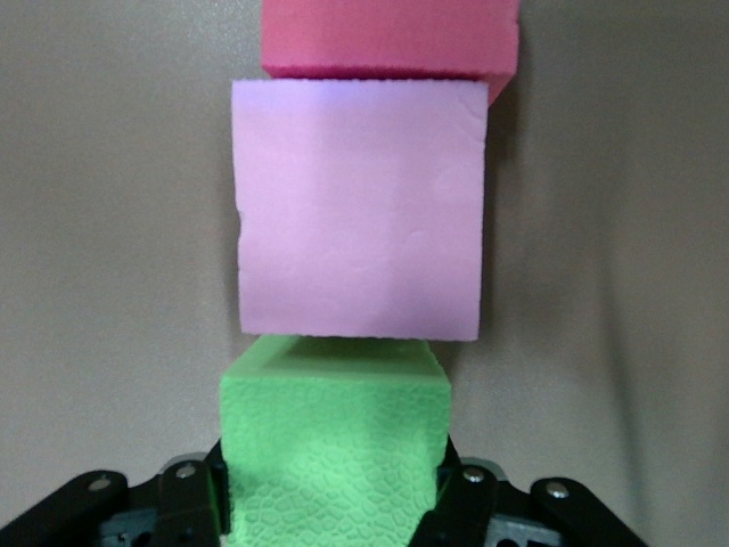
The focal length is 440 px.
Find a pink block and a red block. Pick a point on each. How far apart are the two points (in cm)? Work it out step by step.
Pink block: at (359, 205), depth ≈ 10.7 cm
Red block: at (387, 34), depth ≈ 9.9 cm
Gap in the image plane ≈ 3.8 cm
Depth gap = 10.7 - 9.9 = 0.8 cm
Total distance = sqrt(gap in the image plane^2 + depth gap^2) = sqrt(3.8^2 + 0.8^2) = 3.9 cm
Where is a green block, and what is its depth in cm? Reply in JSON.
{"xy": [330, 433], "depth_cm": 11.5}
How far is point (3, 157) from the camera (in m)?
0.161
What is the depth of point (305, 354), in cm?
13.5
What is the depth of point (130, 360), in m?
0.173
